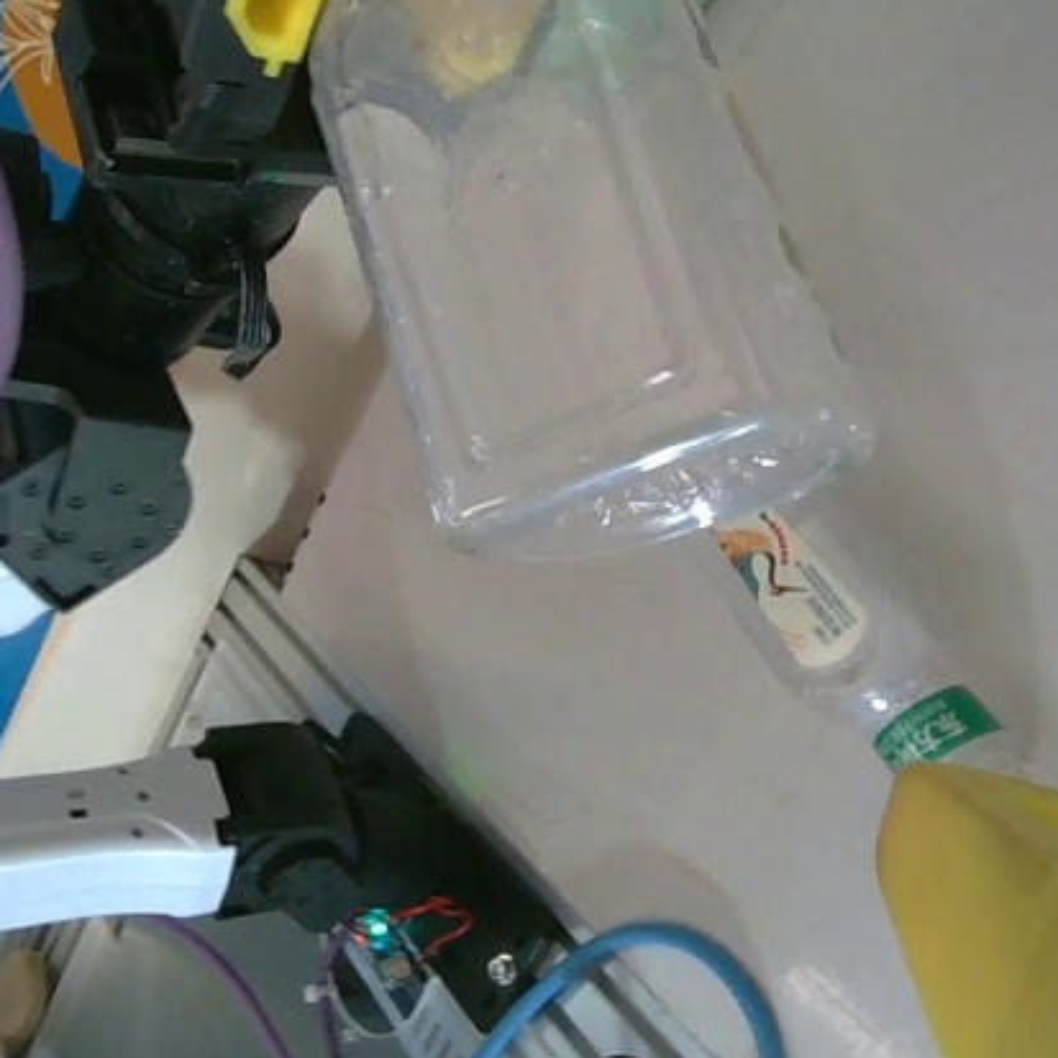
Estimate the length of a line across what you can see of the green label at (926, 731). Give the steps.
Actual span ≈ 3.7 cm
Edge pixels: (882, 755), (979, 704)
Apparent span = √((979 - 882)² + (755 - 704)²) = 110 px
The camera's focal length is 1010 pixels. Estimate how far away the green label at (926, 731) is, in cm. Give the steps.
Depth = focal length × actual span / apparent span = 1010 × 3.7 / 110 = 34.0 cm
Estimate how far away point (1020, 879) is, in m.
0.07
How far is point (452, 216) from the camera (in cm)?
14.9
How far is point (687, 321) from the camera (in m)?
0.13
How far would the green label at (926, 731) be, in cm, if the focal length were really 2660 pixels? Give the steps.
Depth = focal length × actual span / apparent span = 2660 × 3.7 / 110 = 89.5 cm
